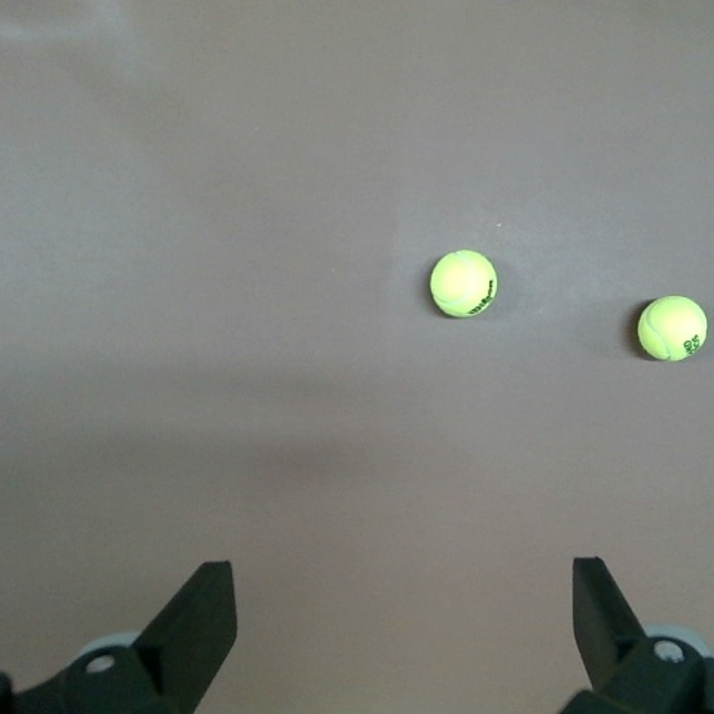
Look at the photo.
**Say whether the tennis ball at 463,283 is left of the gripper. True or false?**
False

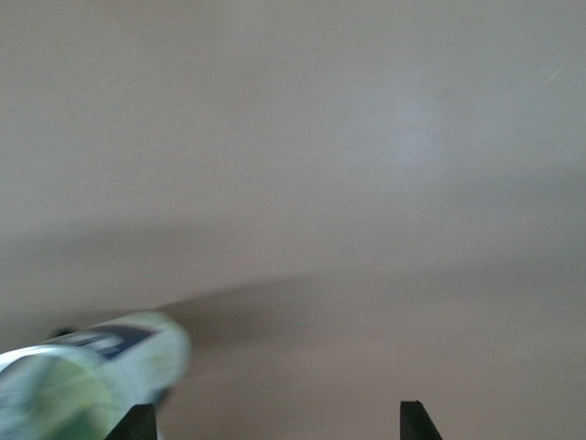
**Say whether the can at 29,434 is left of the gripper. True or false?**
True

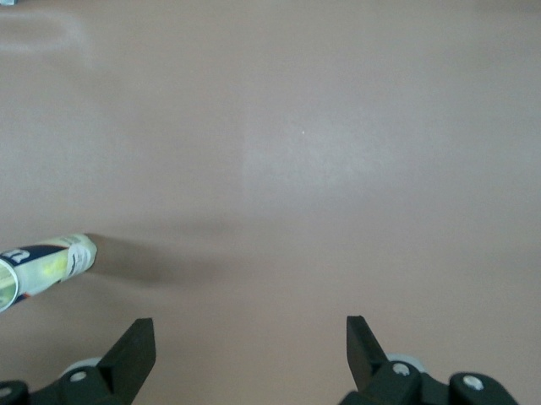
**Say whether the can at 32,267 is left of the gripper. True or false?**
True

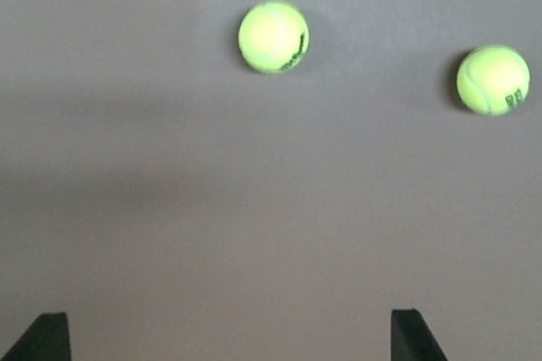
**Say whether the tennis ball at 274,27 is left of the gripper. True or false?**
False

